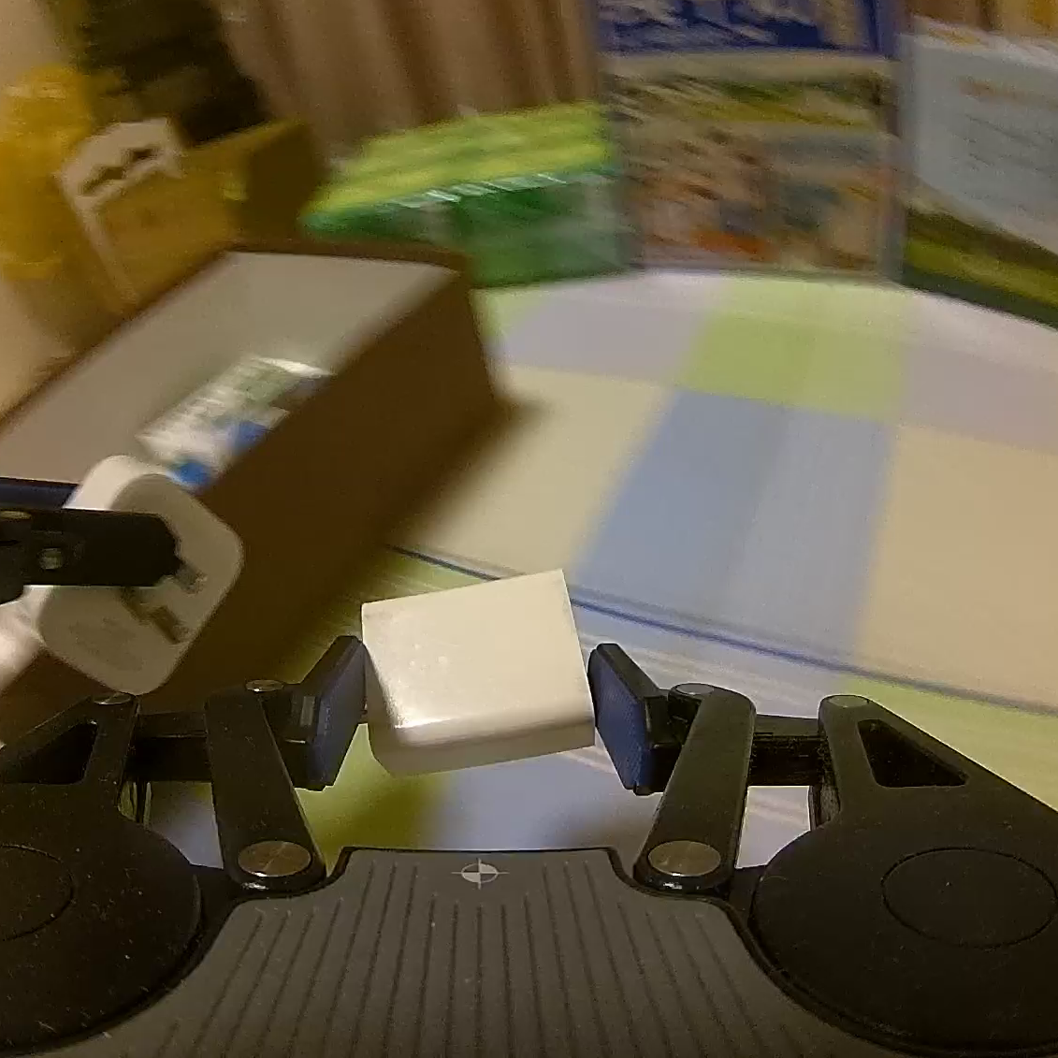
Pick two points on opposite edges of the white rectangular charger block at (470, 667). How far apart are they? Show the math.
Actual size ≈ 3.8 cm
Edge pixels: (457, 588), (488, 764)
Size in the image = √((488 − 457)² + (764 − 588)²) = 179 px
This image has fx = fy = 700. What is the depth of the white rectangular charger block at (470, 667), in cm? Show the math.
Distance = focal length × actual size / size in the image = 700 × 3.8 / 179 = 14.9 cm
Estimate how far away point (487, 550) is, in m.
0.376
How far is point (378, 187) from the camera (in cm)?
57.1
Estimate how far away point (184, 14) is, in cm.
149.4
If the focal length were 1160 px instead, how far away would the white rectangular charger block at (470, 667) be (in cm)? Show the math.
Distance = focal length × actual size / size in the image = 1160 × 3.8 / 179 = 24.6 cm
